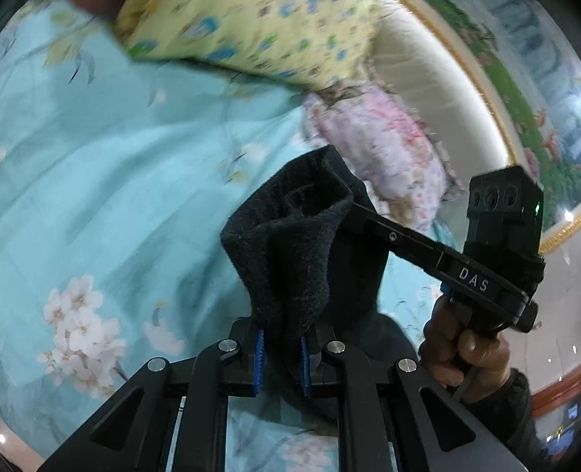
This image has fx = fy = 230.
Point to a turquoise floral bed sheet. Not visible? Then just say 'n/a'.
(97, 183)

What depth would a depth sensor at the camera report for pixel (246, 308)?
16.4 centimetres from the camera.

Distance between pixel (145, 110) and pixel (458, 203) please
The distance is about 72.2 centimetres.

